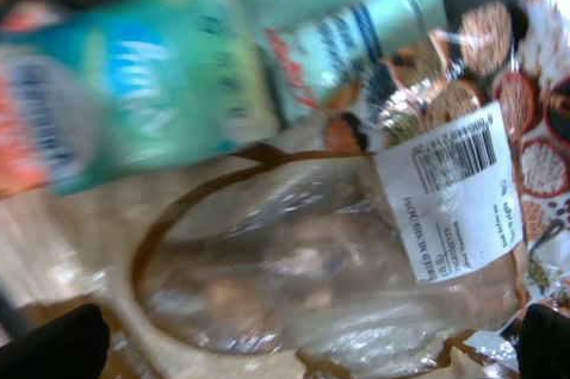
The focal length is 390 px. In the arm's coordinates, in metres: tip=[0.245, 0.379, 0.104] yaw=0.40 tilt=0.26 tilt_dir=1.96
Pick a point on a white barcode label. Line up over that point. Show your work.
White barcode label: pixel (454, 190)
Where the gripper would land: (292, 266)
Error right in the image ≈ 0.049 m
Error up in the image ≈ 0.029 m
Image right, in the arm's axes = (cos(yaw), sin(yaw)) = (cos(0.40), sin(0.40)) = (0.921, 0.389)
Image up, in the arm's axes = (-sin(yaw), cos(yaw)) = (-0.389, 0.921)
Move = error right · image right + error up · image up = 0.049 · (0.921, 0.389) + 0.029 · (-0.389, 0.921) = (0.034, 0.046) m
New position = tip + move = (0.245, 0.379) + (0.034, 0.046) = (0.279, 0.425) m
Length of the move = √(0.034² + 0.046²) = 0.057 m
Lined up to begin with (within 0.02 m)? 0.057 ≥ 0.02, so no
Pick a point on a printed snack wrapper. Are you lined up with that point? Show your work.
Printed snack wrapper: pixel (550, 118)
Where the gripper would land: (292, 266)
Error right in the image ≈ 0.076 m
Error up in the image ≈ 0.051 m
Image right, in the arm's axes = (cos(yaw), sin(yaw)) = (cos(0.40), sin(0.40)) = (0.921, 0.389)
Image up, in the arm's axes = (-sin(yaw), cos(yaw)) = (-0.389, 0.921)
Move = error right · image right + error up · image up = 0.076 · (0.921, 0.389) + 0.051 · (-0.389, 0.921) = (0.050, 0.077) m
New position = tip + move = (0.245, 0.379) + (0.050, 0.077) = (0.295, 0.456) m
Length of the move = √(0.050² + 0.077²) = 0.092 m
Lined up (within 0.02 m)? 0.092 ≥ 0.02, so no
